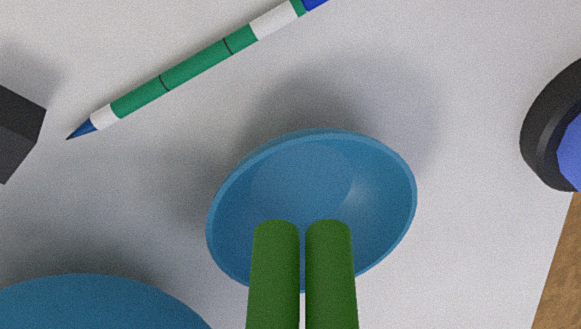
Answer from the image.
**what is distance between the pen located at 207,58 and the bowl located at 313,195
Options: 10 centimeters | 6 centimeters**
10 centimeters

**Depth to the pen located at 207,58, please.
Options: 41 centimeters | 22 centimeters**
22 centimeters

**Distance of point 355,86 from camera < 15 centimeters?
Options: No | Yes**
No

